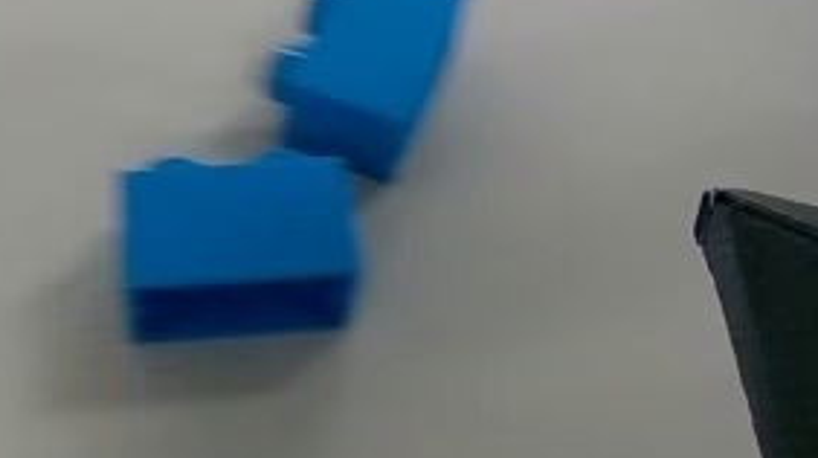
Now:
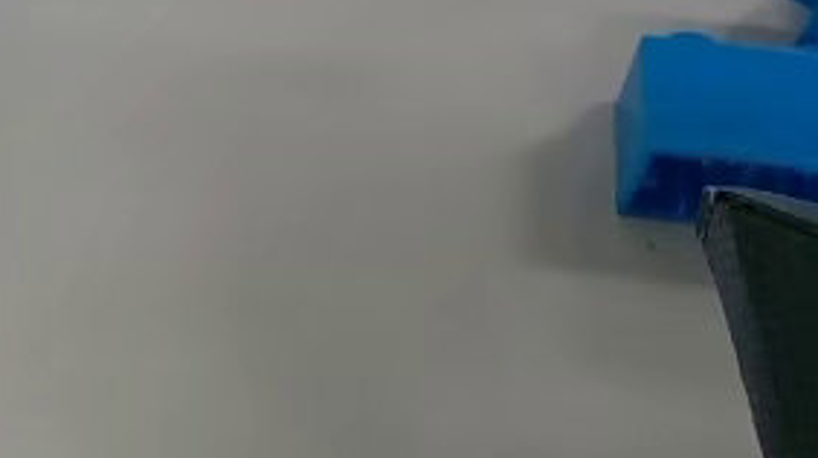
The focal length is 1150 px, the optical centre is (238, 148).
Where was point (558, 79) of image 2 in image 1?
[66, 219]
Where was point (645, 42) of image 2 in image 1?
[123, 178]
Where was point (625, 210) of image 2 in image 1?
[131, 339]
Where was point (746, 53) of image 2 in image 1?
[213, 173]
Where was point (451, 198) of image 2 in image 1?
out of view
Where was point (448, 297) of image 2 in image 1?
out of view
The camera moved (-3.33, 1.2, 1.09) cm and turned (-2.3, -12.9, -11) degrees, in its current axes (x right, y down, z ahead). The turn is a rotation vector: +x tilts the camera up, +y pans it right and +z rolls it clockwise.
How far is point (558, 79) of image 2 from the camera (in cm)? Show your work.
Same point in image 1: (66, 219)
Lens distortion: small
Corrected for the turn = (66, 219) rotated by (2.3, 12.9, 11) degrees = (319, 163)
Shift in x = 319 − 558 = -239 px
Pixels from centre = 319 − 238 = 81 px
Depth = (focal length × move right − pixels from centre × move ahead) / shift = (1150 × (-3.33) − 81 × 1.09) / (-239) = (-3829.5 − 88.29) / (-239) = -3917.79 / (-239) = 16.4 cm
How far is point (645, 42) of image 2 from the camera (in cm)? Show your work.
Same point in image 1: (123, 178)
Lens distortion: small
Corrected for the turn = (123, 178) rotated by (2.3, 12.9, 11) degrees = (382, 134)
Shift in x = 382 − 645 = -263 px
Pixels from centre = 382 − 238 = 144 px
Depth = (focal length × move right − pixels from centre × move ahead) / shift = (1150 × (-3.33) − 144 × 1.09) / (-263) = (-3829.5 − 156.96) / (-263) = -3986.46 / (-263) = 15.2 cm
